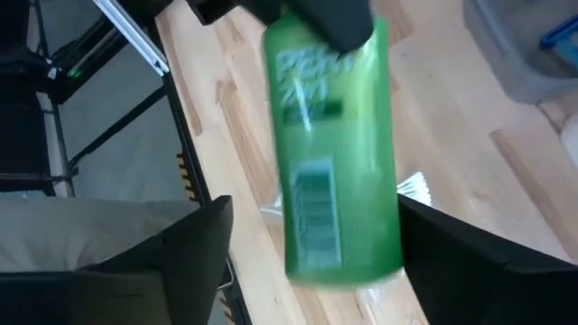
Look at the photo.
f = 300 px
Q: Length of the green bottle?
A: approximately 2.7 in
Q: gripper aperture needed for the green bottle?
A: approximately 1.4 in
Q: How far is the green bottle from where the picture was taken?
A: approximately 3.2 in
